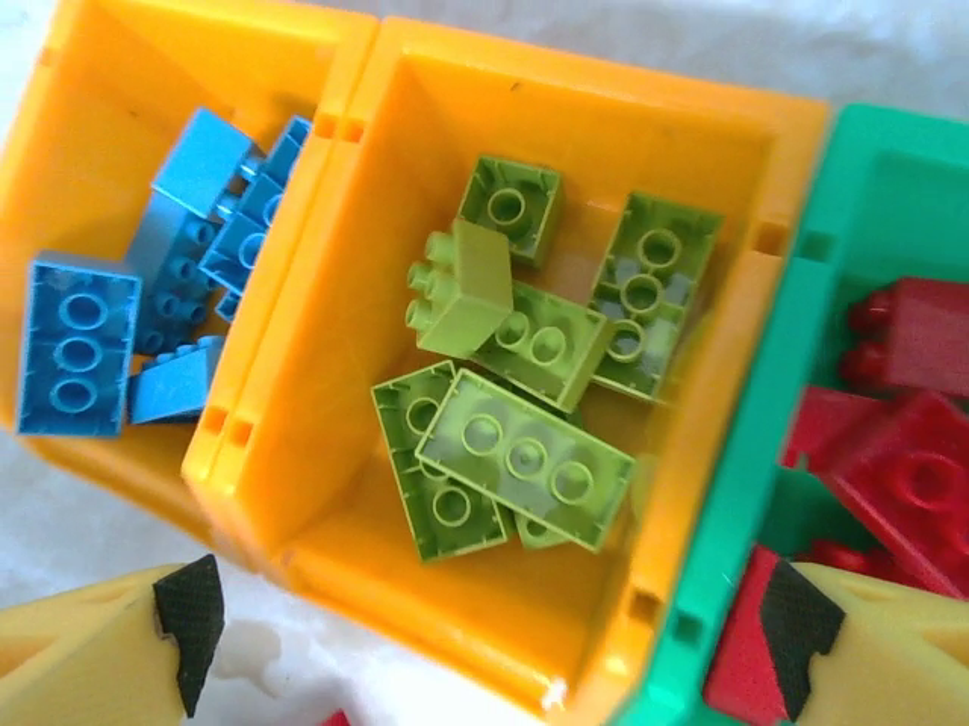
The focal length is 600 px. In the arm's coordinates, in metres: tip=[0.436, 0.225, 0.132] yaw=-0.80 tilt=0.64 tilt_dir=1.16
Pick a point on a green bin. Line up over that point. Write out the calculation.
Green bin: pixel (894, 182)
Spot straight below the gripper: (569, 523)
Gap right in the picture ≈ 0.084 m
Gap up in the picture ≈ 0.085 m
Picture right, in the arm's axes = (cos(yaw), sin(yaw)) = (cos(-0.80), sin(-0.80)) = (0.697, -0.717)
Picture up, in the arm's axes = (-sin(yaw), cos(yaw)) = (0.717, 0.697)
Move = gap right · picture right + gap up · picture up = 0.084 · (0.697, -0.717) + 0.085 · (0.717, 0.697) = (0.119, -0.001) m
New position = tip + move = (0.436, 0.225) + (0.119, -0.001) = (0.555, 0.224) m
Distance to move = √(0.119² + (-0.001)²) = 0.119 m
Lined up before moving (within 0.02 m)? 0.119 ≥ 0.02, so no
